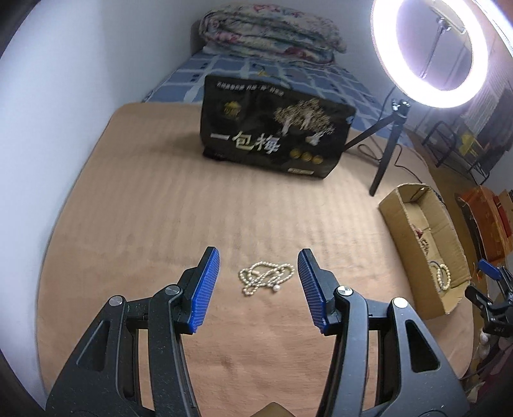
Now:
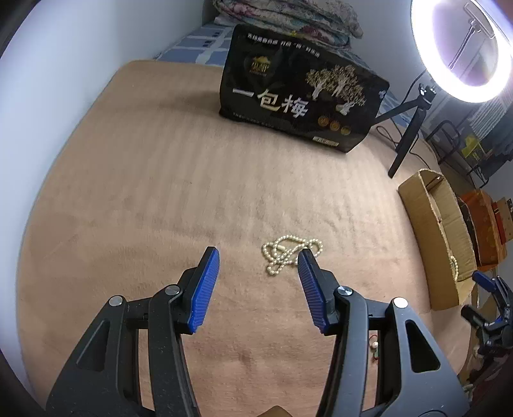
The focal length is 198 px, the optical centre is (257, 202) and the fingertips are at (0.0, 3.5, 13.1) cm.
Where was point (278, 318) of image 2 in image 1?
[254, 331]
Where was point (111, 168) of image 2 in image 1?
[114, 209]
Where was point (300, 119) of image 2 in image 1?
[274, 154]
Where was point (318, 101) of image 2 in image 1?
[288, 135]
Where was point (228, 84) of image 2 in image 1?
[206, 130]
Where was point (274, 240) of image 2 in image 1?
[249, 267]
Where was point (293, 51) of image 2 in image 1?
[258, 93]
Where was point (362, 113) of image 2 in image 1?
[332, 140]
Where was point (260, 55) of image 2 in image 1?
[230, 101]
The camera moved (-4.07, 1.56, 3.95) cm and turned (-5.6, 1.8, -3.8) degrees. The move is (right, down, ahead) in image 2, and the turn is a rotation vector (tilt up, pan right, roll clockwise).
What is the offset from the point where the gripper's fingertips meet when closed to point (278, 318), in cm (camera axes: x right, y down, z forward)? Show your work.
Match in image 1: (254, 331)
Lens distortion: too large to triangulate
Depth: about 17.3 cm
Right of the camera: about 2.1 cm
Down from the camera: about 11.6 cm
Offset = (right, down, depth) - fingertips = (2.1, 11.6, 17.3) - (0.0, 3.5, 13.1) = (2.1, 8.1, 4.2) cm
Between the fingers? no
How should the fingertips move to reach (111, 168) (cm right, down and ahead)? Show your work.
Match in image 1: (114, 209)
Lens distortion: too large to triangulate
Depth: about 20.0 cm
Right of the camera: about -18.8 cm
Down from the camera: about -4.4 cm
Offset = (right, down, depth) - fingertips = (-18.8, -4.4, 20.0) - (0.0, 3.5, 13.1) = (-18.8, -7.9, 6.9) cm
Between the fingers? no
